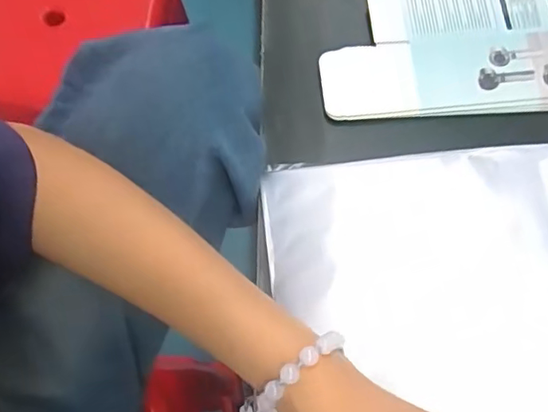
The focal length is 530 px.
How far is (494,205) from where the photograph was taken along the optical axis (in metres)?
0.35

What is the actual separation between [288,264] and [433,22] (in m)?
0.23

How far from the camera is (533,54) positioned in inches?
16.43

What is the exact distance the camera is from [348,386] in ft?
0.70

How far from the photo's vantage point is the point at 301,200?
0.38m

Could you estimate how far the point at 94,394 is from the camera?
40.7cm

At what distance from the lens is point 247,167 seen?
35.9 centimetres

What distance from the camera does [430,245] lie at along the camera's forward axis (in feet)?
1.15

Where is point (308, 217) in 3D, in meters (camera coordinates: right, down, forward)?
(0.026, 0.009, 0.372)

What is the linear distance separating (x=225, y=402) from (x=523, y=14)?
27.60 inches

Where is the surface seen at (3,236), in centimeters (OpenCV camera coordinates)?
(-14.2, 1.8, 29.8)

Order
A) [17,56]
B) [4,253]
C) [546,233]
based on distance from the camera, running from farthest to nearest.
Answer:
[17,56], [546,233], [4,253]

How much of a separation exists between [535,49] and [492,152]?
0.11 metres

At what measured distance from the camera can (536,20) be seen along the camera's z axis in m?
0.43

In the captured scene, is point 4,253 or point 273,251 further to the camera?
point 273,251

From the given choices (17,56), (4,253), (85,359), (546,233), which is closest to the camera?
(4,253)

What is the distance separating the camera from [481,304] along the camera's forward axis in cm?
32.5

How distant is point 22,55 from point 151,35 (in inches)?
21.47

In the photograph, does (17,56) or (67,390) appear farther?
(17,56)

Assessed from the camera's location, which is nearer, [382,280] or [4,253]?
[4,253]

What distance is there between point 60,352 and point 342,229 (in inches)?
8.38

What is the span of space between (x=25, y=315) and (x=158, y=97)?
163mm

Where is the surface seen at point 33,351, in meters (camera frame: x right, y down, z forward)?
(-0.162, 0.100, 0.367)
